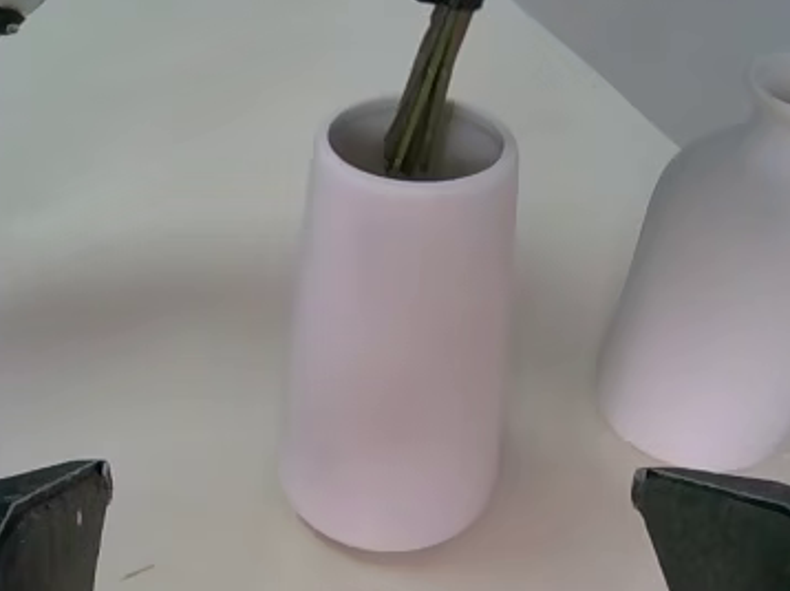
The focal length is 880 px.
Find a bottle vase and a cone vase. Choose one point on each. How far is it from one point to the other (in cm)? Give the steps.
Bottle vase: at (742, 276), depth ≈ 27.6 cm
Cone vase: at (398, 327), depth ≈ 24.4 cm
Offset across the image ≈ 11.5 cm
Depth offset = 27.6 − 24.4 = 3.2 cm
Total distance = √(offset across the image² + depth offset²) = √(11.5² + 3.2²) = 11.9 cm
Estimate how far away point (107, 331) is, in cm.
39.3
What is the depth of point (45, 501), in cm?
8.2
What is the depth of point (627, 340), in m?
0.319
